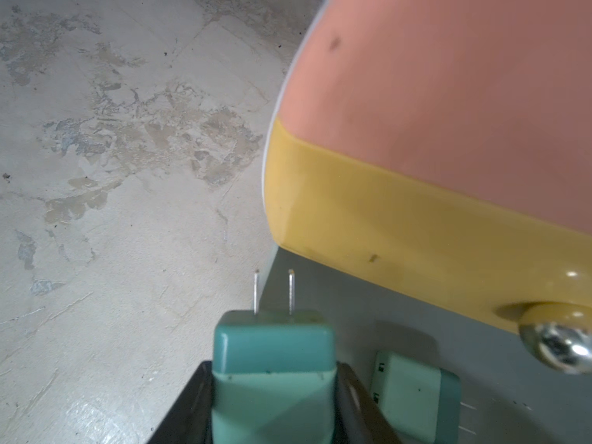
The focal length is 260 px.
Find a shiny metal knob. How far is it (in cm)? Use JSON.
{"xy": [565, 332], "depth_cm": 8.6}
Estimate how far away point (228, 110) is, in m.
0.30
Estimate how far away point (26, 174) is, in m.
0.27
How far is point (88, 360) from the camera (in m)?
0.21
